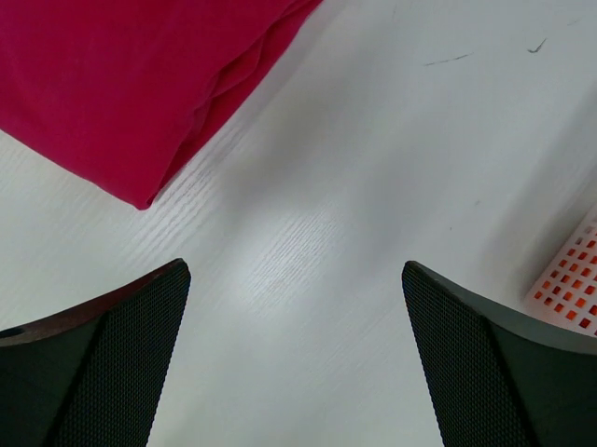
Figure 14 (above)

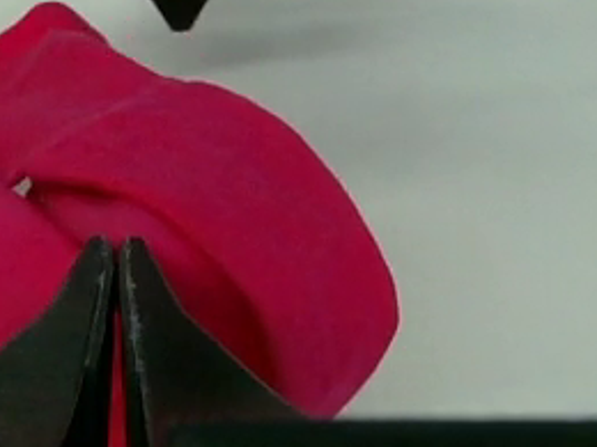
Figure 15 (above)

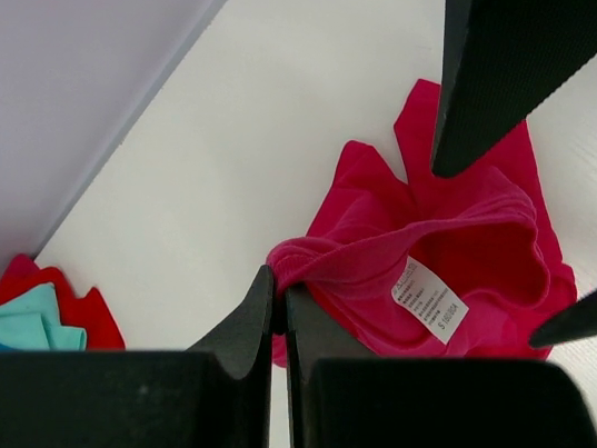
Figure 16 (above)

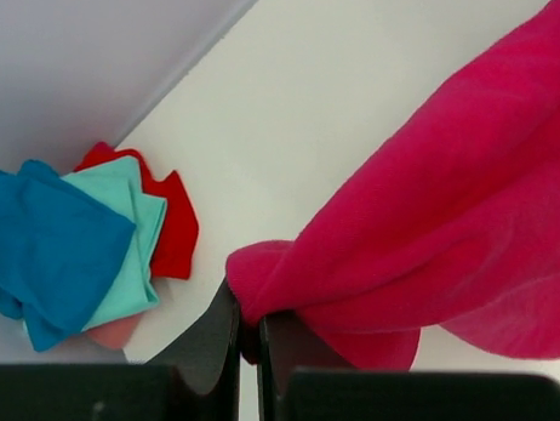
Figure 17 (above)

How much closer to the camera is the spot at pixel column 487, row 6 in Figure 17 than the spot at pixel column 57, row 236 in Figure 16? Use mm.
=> 126mm
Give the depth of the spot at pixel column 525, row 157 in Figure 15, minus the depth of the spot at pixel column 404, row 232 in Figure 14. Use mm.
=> 341mm
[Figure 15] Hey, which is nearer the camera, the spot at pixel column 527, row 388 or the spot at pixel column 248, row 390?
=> the spot at pixel column 248, row 390
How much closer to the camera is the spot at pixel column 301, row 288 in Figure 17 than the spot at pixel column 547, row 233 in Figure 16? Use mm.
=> 260mm
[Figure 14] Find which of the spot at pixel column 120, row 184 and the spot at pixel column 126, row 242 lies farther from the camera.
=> the spot at pixel column 126, row 242
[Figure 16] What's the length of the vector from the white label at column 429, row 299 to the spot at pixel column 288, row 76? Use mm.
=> 370mm
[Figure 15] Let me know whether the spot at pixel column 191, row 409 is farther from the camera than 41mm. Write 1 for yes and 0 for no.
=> 1
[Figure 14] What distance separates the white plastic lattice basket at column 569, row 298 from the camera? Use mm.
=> 272mm
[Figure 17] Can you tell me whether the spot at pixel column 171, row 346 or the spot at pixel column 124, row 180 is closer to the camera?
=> the spot at pixel column 171, row 346
